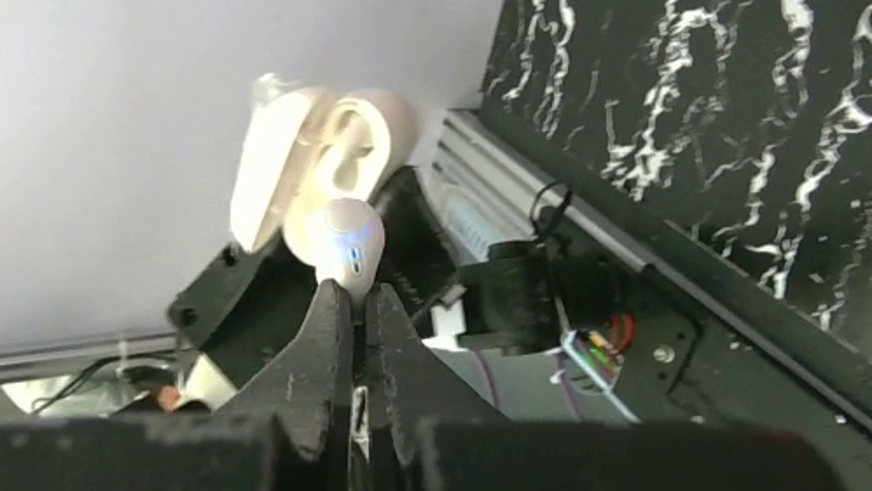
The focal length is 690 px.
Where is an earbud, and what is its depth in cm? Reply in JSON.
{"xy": [345, 228], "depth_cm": 13.8}
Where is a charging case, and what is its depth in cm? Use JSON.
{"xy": [320, 147], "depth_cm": 20.2}
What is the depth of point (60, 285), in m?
0.750
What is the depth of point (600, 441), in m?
0.033
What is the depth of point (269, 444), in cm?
3.8
